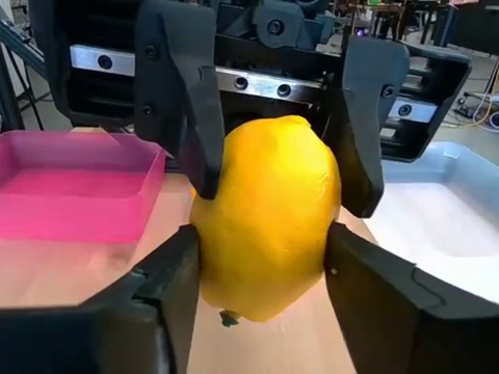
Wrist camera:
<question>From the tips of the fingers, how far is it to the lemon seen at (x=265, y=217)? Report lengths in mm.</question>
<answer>19 millimeters</answer>
